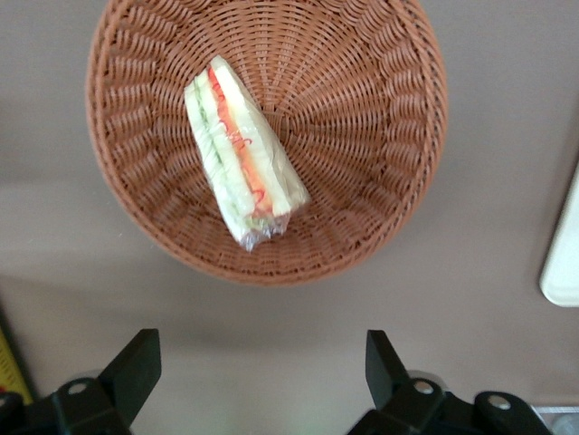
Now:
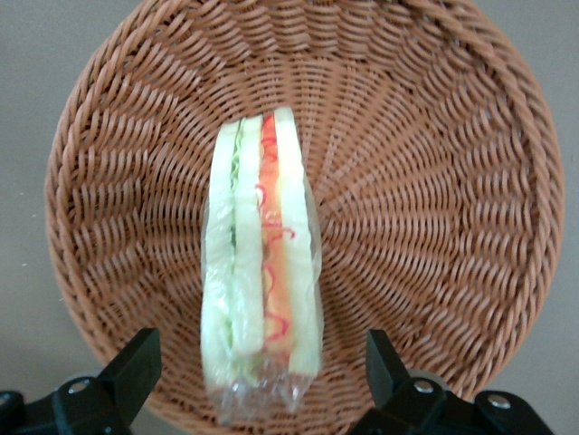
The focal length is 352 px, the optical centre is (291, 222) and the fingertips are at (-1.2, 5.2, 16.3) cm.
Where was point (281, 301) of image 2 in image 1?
[255, 180]
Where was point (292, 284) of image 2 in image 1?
[257, 168]
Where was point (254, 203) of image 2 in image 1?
[222, 132]
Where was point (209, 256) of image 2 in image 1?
[210, 175]
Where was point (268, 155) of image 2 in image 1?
[219, 96]
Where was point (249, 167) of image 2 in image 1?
[211, 110]
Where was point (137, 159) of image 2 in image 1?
[143, 91]
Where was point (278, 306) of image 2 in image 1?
[255, 184]
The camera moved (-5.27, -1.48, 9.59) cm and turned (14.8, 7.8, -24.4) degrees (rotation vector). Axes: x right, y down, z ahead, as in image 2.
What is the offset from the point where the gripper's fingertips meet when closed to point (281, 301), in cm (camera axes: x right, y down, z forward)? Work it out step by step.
In image 1: (255, 180)
Lens distortion: small
Corrected for the turn = (255, 180) rotated by (-14.8, -7.8, 24.4) degrees = (209, 247)
Disparity in x = 209 - 281 = -72 px
Pixels from centre = 209 - 291 = -82 px
Depth = (focal length * move right - pixels from centre * move ahead) / disparity = (352 * (-5.27) - (-82) * 9.59) / (-72) = (-1855.04 - (-786.38)) / (-72) = -1068.66 / (-72) = 14.8 cm
Right of the camera = (x - centre x) * depth / focal length = (281 - 291) * 14.8 / 352 = -0.4 cm
Down from the camera = (y - centre y) * depth / focal length = (301 - 222) * 14.8 / 352 = 3.3 cm
From the fingertips = (right, down, depth) - fingertips = (-0.4, 3.3, 14.8) - (-1.2, 5.2, 16.3) = (0.8, -1.9, -1.5) cm
Would closing now pinch that exact spot? no
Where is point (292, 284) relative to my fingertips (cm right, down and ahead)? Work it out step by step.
In image 1: (257, 168)
Lens distortion: small
Corrected for the turn = (257, 168) rotated by (-14.8, -7.8, 24.4) degrees = (216, 237)
Disparity in x = 216 - 292 = -76 px
Pixels from centre = 216 - 291 = -75 px
Depth = (focal length * move right - pixels from centre * move ahead) / disparity = (352 * (-5.27) - (-75) * 9.59) / (-76) = (-1855.04 - (-719.25)) / (-76) = -1135.79 / (-76) = 14.9 cm
Right of the camera = (x - centre x) * depth / focal length = (292 - 291) * 14.9 / 352 = 0.0 cm
Down from the camera = (y - centre y) * depth / focal length = (284 - 222) * 14.9 / 352 = 2.6 cm
From the fingertips = (right, down, depth) - fingertips = (0.0, 2.6, 14.9) - (-1.2, 5.2, 16.3) = (1.2, -2.6, -1.4) cm
Would closing now pinch that exact spot? no
